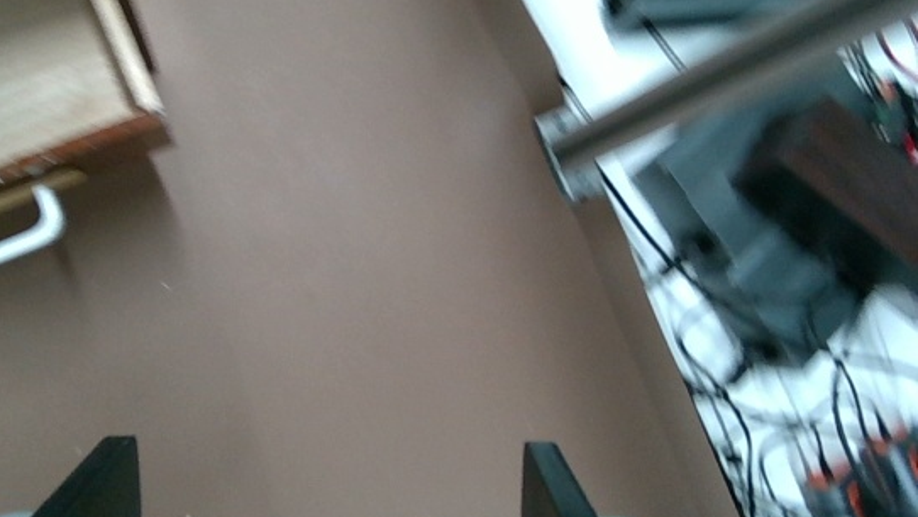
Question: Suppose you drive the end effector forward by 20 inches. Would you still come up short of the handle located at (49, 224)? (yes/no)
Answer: no

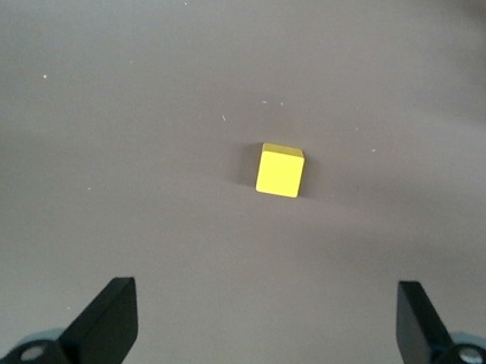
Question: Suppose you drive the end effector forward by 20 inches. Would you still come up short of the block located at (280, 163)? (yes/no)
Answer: no

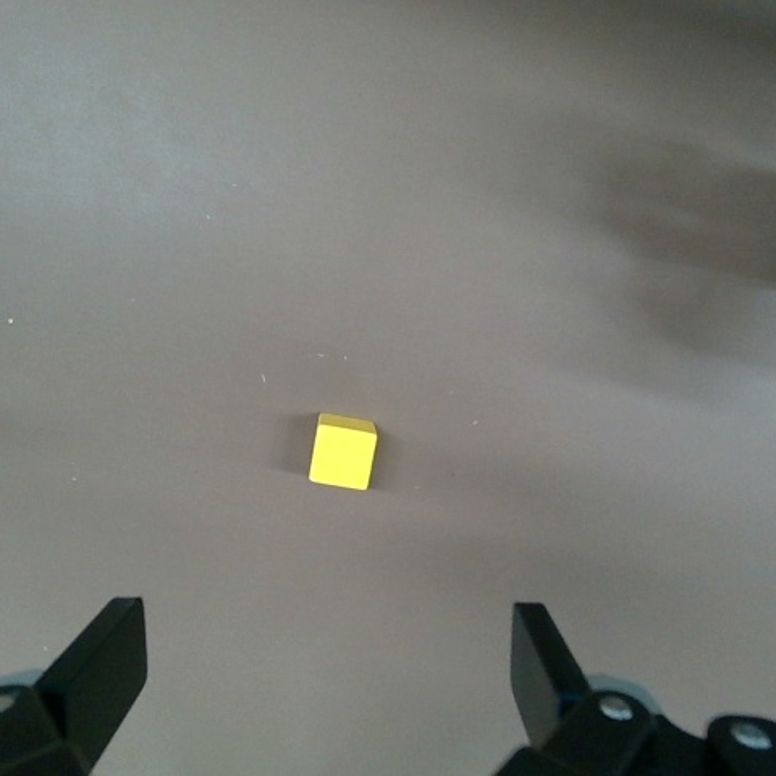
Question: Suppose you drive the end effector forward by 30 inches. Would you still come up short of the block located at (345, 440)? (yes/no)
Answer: no

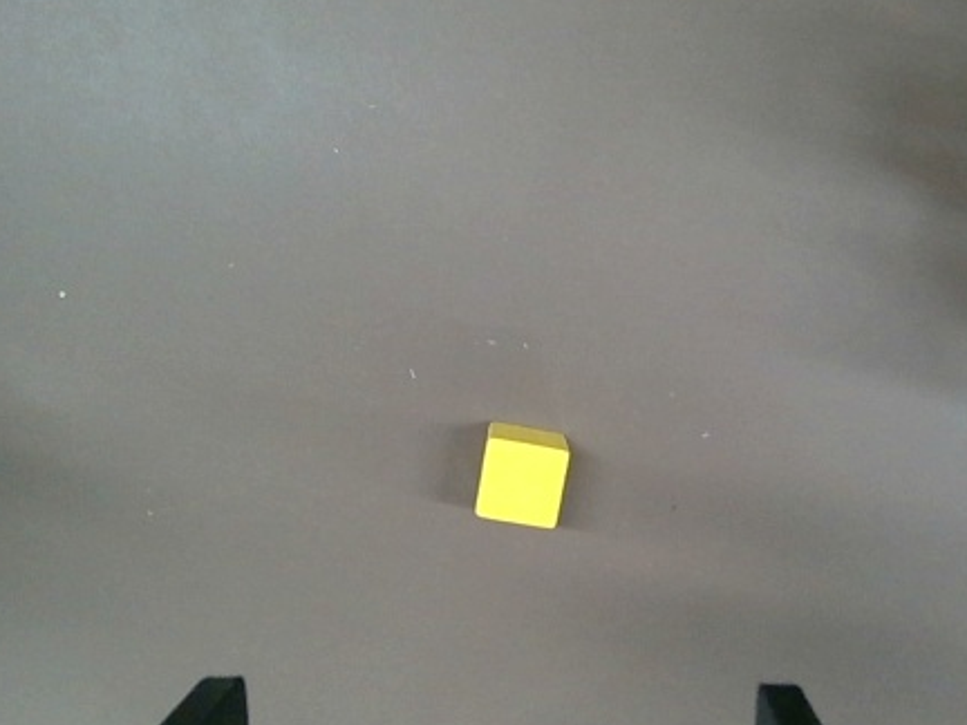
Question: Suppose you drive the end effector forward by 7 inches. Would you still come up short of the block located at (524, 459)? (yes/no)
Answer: yes

